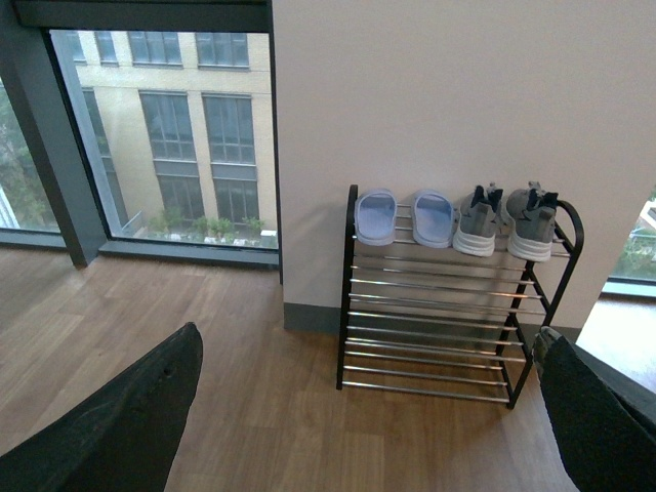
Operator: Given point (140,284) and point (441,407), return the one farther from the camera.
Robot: Point (140,284) sits farther back.
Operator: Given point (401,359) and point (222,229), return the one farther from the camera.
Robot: Point (222,229) sits farther back.
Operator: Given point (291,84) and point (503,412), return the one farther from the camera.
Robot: Point (503,412) sits farther back.
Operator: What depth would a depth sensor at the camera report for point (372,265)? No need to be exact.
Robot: Depth: 1068 millimeters.
